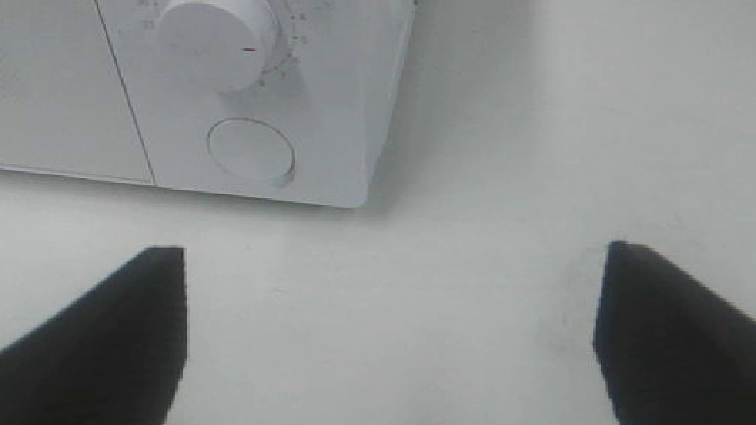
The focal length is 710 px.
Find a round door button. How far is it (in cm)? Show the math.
Position in the image: (251, 151)
Edge pixels: (209, 141), (294, 158)
Size in the image = √((294 - 209)² + (158 - 141)²) = 87 px
Real size ≈ 3.5 cm
Distance from the camera = focal length · real size / size in the image = 710 · 3.5 / 87 = 28.6 cm
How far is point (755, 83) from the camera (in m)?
0.401
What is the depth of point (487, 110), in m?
0.381
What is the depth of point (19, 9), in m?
0.257
